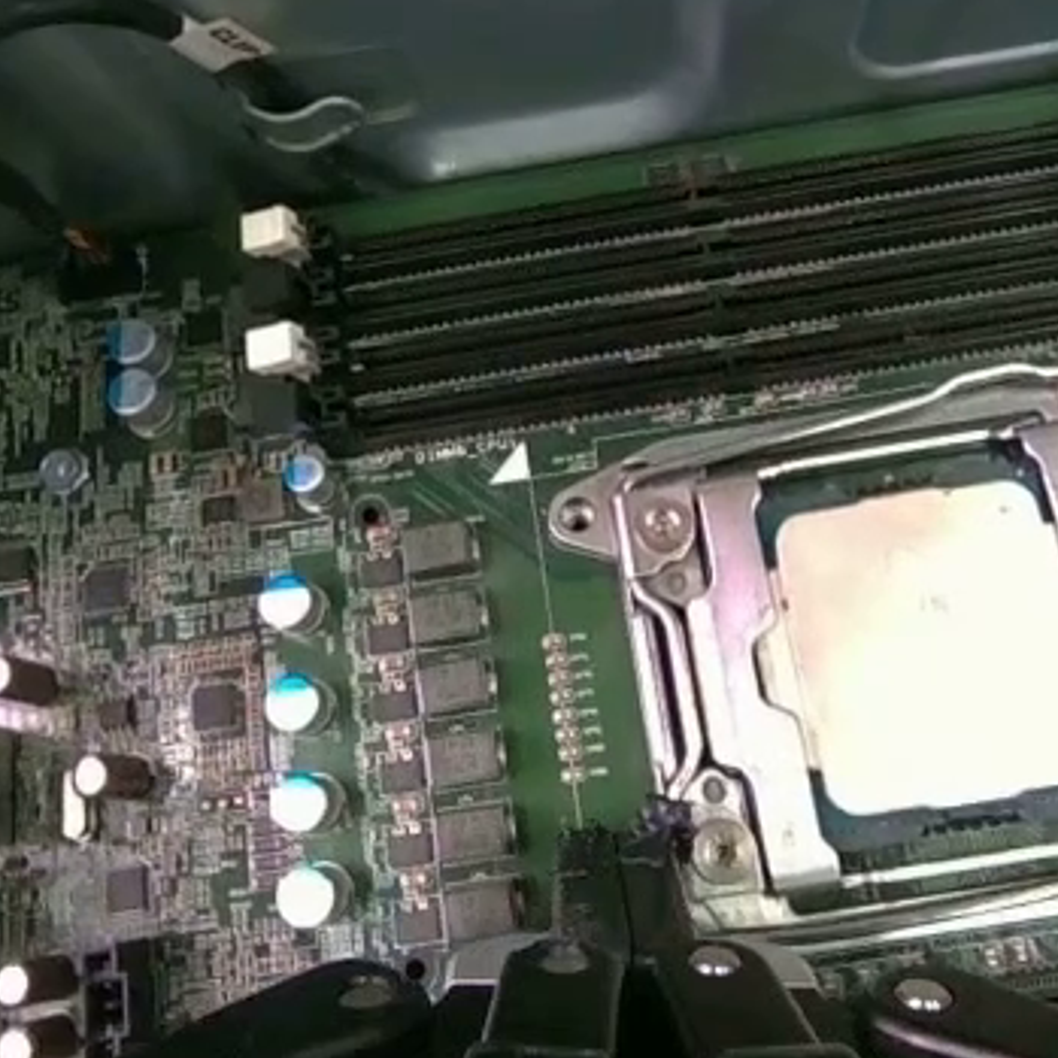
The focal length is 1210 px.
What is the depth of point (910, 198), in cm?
19.9
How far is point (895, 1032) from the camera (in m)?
0.100
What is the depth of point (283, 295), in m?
0.185
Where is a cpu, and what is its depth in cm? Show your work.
Position in the image: (941, 644)
Edges: (904, 494), (966, 803)
Span in the image = sqrt((966 - 904)^2 + (803 - 494)^2) = 315 px
Physical span: about 4.3 cm
Depth = focal length * physical span / span in the image = 1210 * 4.3 / 315 = 16.5 cm
